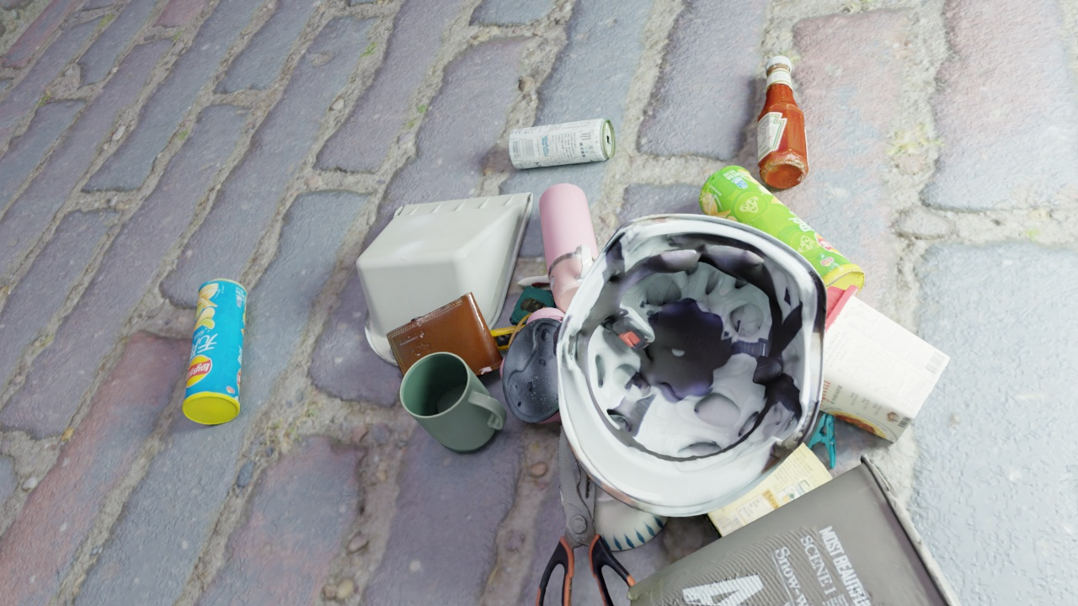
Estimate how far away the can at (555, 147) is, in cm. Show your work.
Edge pixels: (508, 151), (614, 137)
Actual span across the view ≈ 15.3 cm
Apparent span = √((614 − 508)² + (151 − 137)²) = 107 px
Focal length ≈ 770 px
Depth = focal length × actual span / apparent span = 770 × 15.3 / 107 = 110.1 cm
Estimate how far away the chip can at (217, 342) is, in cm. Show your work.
Edge pixels: (218, 279), (209, 424)
Actual span across the view ≈ 20.7 cm
Apparent span = √((218 − 209)² + (424 − 279)²) = 145 px
Depth = focal length × actual span / apparent span = 770 × 20.7 / 145 = 109.9 cm
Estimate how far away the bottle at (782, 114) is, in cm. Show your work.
Edge pixels: (772, 57), (784, 190)
Actual span across the view ≈ 17.1 cm
Apparent span = √((784 − 772)² + (190 − 57)²) = 134 px
Depth = focal length × actual span / apparent span = 770 × 17.1 / 134 = 98.3 cm
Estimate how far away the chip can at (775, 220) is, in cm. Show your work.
Edge pixels: (706, 179), (864, 274)
Actual span across the view ≈ 21.1 cm
Apparent span = √((864 − 706)² + (274 − 179)²) = 184 px
Depth = focal length × actual span / apparent span = 770 × 21.1 / 184 = 88.3 cm
